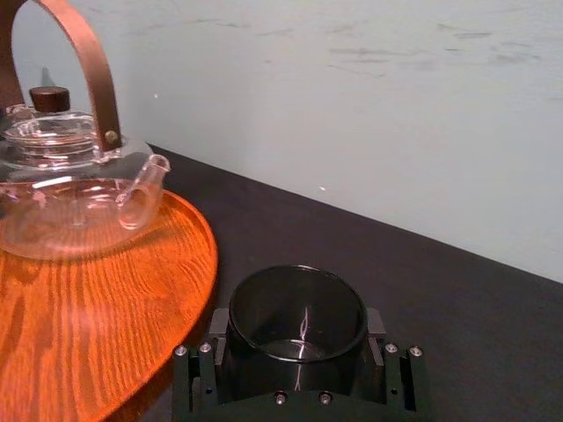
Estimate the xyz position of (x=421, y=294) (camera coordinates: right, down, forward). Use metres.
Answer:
(0.112, 0.063, 0.281)

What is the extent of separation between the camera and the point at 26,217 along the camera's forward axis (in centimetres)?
25.8

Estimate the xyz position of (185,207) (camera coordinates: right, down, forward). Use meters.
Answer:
(-0.100, -0.010, 0.352)

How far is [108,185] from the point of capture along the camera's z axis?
26.8 cm

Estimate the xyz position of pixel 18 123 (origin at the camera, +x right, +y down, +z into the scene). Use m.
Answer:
(-0.213, -0.075, 0.276)

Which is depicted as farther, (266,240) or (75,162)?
(266,240)

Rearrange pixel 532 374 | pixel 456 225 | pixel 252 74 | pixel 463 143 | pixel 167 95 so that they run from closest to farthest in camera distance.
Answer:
pixel 532 374 < pixel 463 143 < pixel 456 225 < pixel 252 74 < pixel 167 95

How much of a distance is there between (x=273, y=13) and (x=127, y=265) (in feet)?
0.985

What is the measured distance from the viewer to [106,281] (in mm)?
263

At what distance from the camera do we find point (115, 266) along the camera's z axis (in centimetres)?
28.0

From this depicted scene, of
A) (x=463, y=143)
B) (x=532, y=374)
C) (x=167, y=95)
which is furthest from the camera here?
(x=167, y=95)

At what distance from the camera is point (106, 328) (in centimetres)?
22.3

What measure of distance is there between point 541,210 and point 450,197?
7.4 cm

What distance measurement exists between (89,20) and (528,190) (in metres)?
0.652

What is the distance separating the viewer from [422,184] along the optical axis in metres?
0.352

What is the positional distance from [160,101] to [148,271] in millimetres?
340

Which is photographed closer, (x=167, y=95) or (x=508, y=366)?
(x=508, y=366)

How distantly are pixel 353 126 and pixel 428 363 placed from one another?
24.5 cm

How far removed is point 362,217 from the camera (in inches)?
15.48

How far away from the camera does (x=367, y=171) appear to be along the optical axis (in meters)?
0.381

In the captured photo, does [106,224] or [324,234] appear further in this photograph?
[324,234]

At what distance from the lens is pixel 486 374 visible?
0.704ft

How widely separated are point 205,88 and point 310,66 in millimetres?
163
